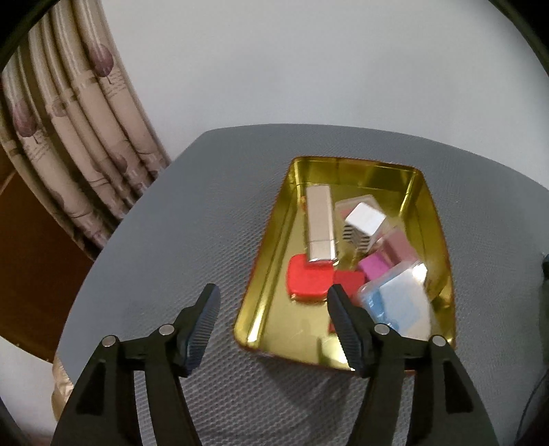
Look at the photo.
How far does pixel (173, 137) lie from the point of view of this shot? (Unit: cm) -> Around 58.4 cm.
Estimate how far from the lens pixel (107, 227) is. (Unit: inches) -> Close to 23.0 in.
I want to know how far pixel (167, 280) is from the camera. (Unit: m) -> Somewhere near 0.228 m.
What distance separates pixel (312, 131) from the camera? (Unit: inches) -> Close to 14.8 in.
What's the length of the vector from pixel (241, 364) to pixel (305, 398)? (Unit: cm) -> About 6.3 cm, straight-line.
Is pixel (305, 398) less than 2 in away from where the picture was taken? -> no
